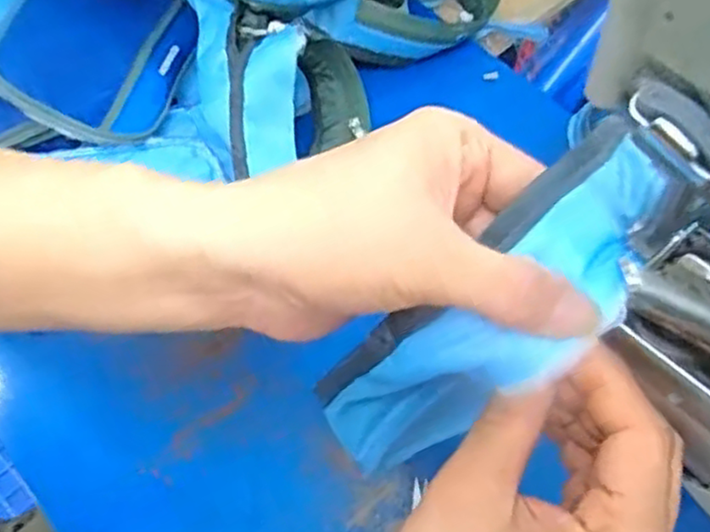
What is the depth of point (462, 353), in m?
0.236
